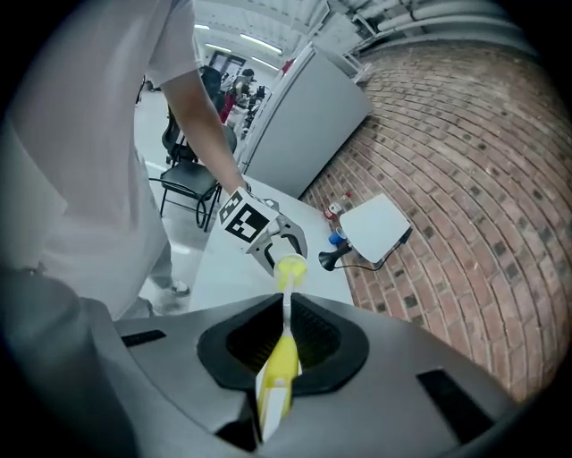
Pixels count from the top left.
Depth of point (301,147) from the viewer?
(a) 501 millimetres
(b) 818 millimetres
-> b
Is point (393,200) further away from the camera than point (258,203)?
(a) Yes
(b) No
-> a
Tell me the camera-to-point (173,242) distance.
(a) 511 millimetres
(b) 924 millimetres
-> b
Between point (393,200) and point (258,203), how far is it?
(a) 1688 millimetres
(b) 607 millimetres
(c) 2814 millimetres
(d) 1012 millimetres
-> b
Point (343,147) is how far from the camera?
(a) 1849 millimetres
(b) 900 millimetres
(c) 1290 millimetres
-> b
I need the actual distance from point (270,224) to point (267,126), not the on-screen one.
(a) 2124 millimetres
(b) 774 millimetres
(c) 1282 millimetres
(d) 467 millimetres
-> b
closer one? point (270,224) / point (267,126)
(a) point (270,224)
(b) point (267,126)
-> a
